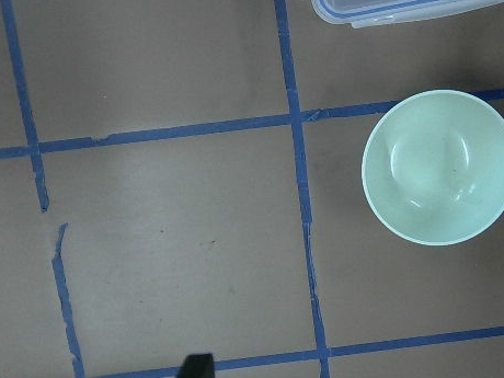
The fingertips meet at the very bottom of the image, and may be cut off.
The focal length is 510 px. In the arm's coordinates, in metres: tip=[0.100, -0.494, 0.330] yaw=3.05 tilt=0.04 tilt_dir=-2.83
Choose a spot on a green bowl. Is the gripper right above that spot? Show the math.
Green bowl: at (439, 170)
Where the gripper would land: (330, 204)
Gap right in the picture ≈ 0.105 m
Gap up in the picture ≈ 0.032 m
Picture right, in the arm's axes = (cos(yaw), sin(yaw)) = (cos(3.05), sin(3.05)) = (-0.996, 0.091)
Picture up, in the arm's axes = (-sin(yaw), cos(yaw)) = (-0.091, -0.996)
Move = gap right · picture right + gap up · picture up = 0.105 · (-0.996, 0.091) + 0.032 · (-0.091, -0.996) = (-0.107, -0.022) m
Target = tip + move = (0.100, -0.494) + (-0.107, -0.022) = (-0.007, -0.516) m
Length of the move = √((-0.107)² + (-0.022)²) = 0.109 m
Lined up (within 0.02 m)? 0.109 ≥ 0.02, so no
